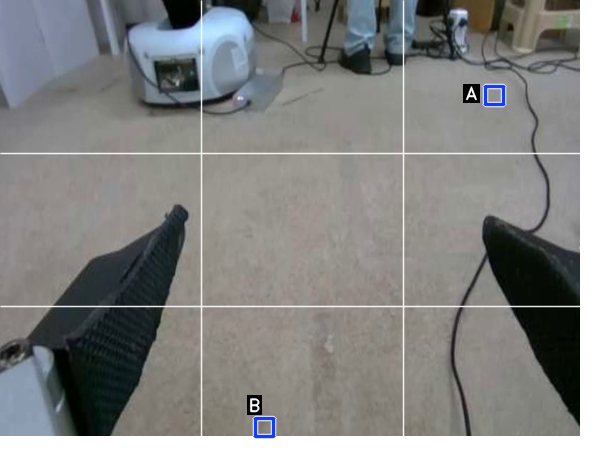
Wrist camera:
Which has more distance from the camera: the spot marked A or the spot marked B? The spot marked A, it's more distant.
